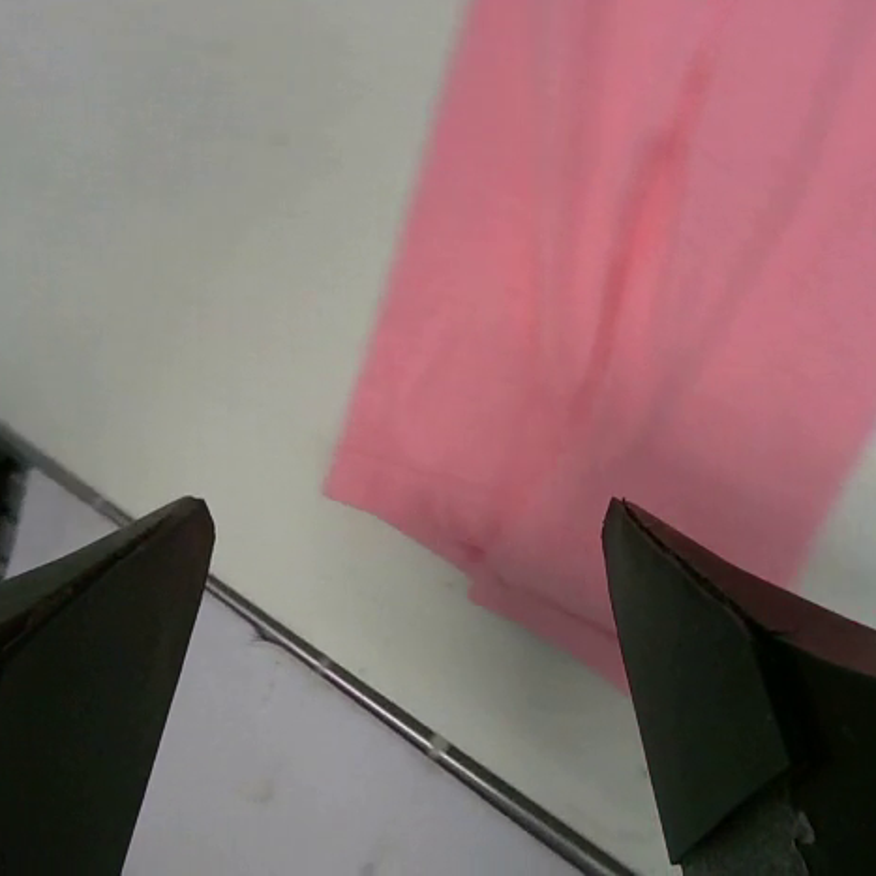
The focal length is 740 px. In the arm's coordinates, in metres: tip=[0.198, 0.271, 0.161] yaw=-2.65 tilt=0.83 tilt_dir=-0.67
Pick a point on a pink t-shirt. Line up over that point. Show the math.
Pink t-shirt: pixel (706, 192)
Where the gripper would land: (572, 431)
Error right in the image ≈ 0.044 m
Error up in the image ≈ 0.084 m
Image right, in the arm's axes = (cos(yaw), sin(yaw)) = (cos(-2.65), sin(-2.65)) = (-0.882, -0.472)
Image up, in the arm's axes = (-sin(yaw), cos(yaw)) = (0.472, -0.882)
Move = error right · image right + error up · image up = 0.044 · (-0.882, -0.472) + 0.084 · (0.472, -0.882) = (0.001, -0.095) m
Goal = tip + move = (0.198, 0.271) + (0.001, -0.095) = (0.199, 0.176) m
Length of the move = √(0.001² + (-0.095)²) = 0.095 m
Already lined up (within 0.02 m)? 0.095 ≥ 0.02, so no
